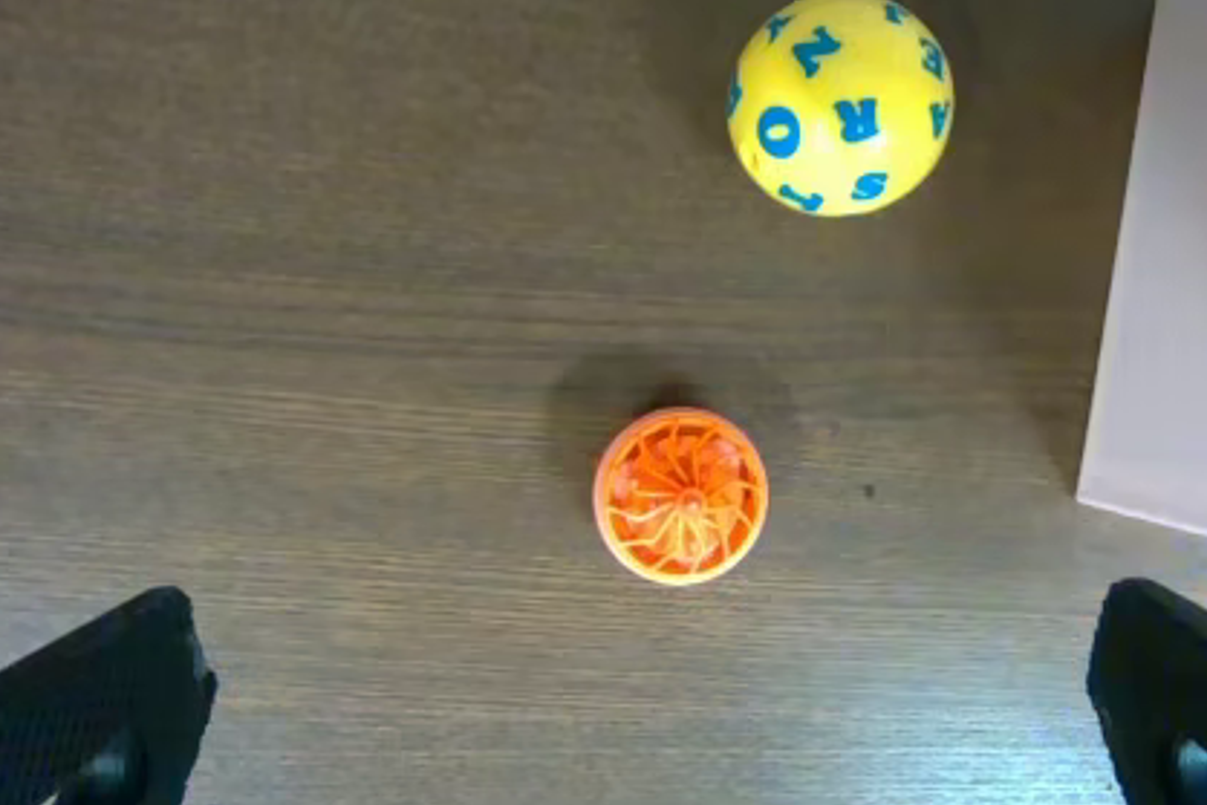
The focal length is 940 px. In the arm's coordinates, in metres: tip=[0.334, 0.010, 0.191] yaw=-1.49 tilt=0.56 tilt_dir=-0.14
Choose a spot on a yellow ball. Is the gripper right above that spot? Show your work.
Yellow ball: pixel (838, 105)
Spot straight below the gripper: (566, 464)
Offset right in the picture ~ 0.069 m
Offset up in the picture ~ 0.100 m
Picture right, in the arm's axes = (cos(yaw), sin(yaw)) = (cos(-1.49), sin(-1.49)) = (0.081, -0.997)
Picture up, in the arm's axes = (-sin(yaw), cos(yaw)) = (0.997, 0.081)
Move = offset right * picture right + offset up * picture up = 0.069 * (0.081, -0.997) + 0.100 * (0.997, 0.081) = (0.105, -0.061) m
Target = tip + move = (0.334, 0.010) + (0.105, -0.061) = (0.439, -0.051) m
Length of the move = sqrt(0.105**2 + (-0.061)**2) = 0.121 m
Lined up (within 0.02 m)? 0.121 >= 0.02, so no
